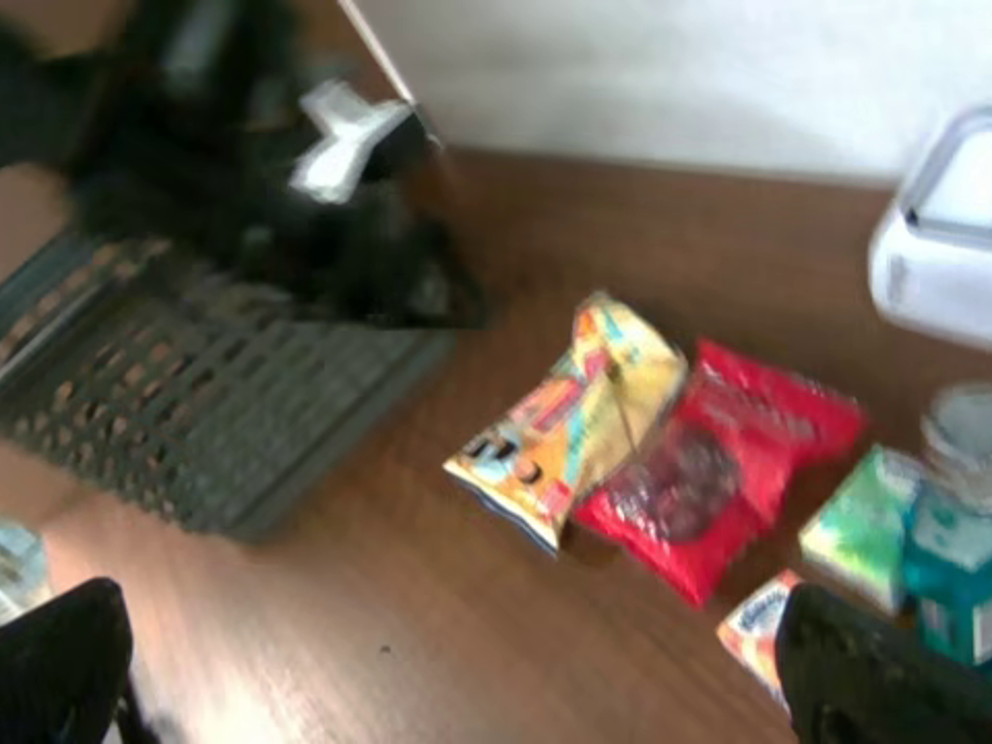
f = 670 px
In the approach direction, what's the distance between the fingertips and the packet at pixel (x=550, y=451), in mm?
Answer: 337 millimeters
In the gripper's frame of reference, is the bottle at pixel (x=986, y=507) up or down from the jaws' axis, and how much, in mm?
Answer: down 69 millimeters
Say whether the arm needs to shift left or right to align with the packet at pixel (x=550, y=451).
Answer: right
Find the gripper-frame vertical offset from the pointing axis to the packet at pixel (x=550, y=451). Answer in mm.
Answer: down 179 millimeters
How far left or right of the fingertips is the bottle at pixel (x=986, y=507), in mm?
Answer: right 187 millimeters
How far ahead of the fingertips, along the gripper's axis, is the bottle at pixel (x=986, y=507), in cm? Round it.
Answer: 12 centimeters
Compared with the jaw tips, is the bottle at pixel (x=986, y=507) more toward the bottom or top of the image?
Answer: top
